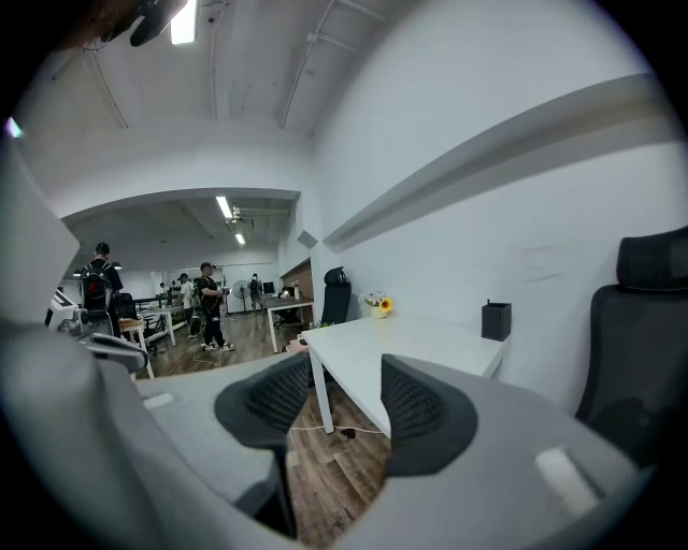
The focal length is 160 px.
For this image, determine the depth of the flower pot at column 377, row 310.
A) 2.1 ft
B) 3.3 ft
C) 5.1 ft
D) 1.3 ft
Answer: B
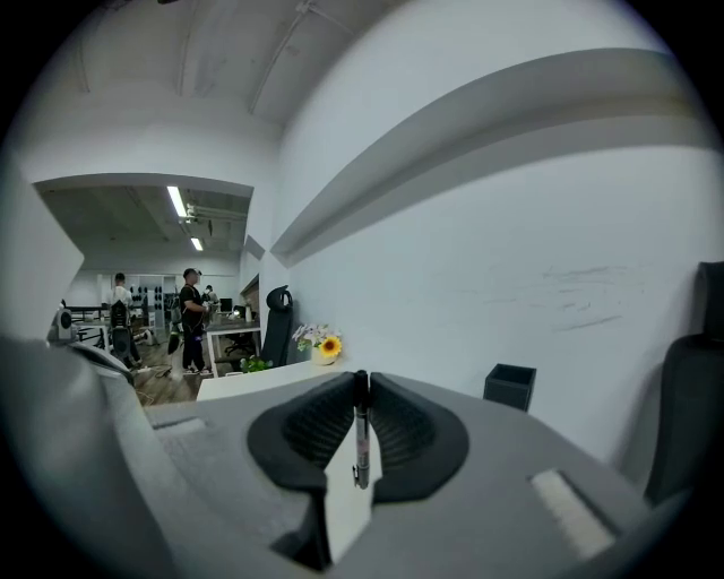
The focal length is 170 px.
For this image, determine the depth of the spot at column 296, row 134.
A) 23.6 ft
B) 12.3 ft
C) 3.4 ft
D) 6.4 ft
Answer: C
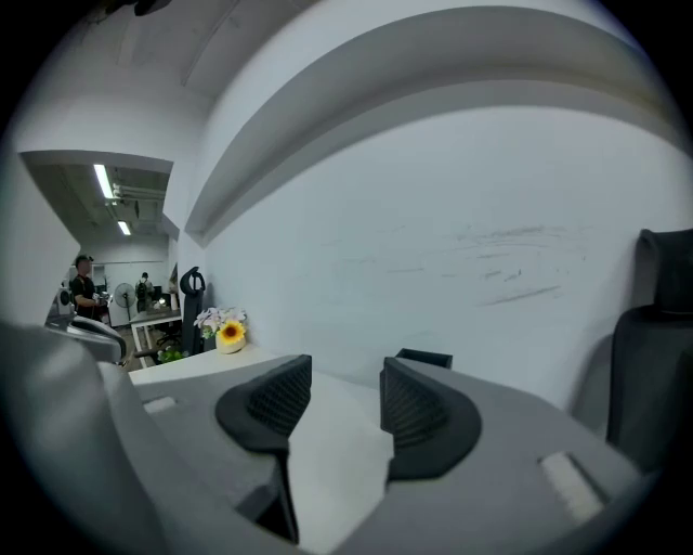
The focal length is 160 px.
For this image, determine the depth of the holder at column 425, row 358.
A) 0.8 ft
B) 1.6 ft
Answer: A
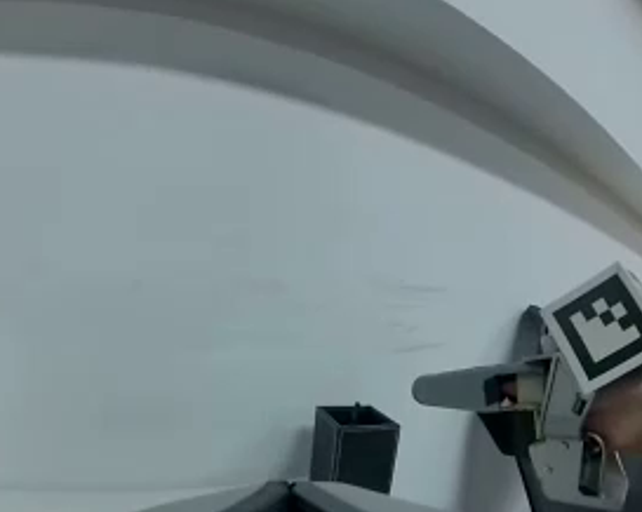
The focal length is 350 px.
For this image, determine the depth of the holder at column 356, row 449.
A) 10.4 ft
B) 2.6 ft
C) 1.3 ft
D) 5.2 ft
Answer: C
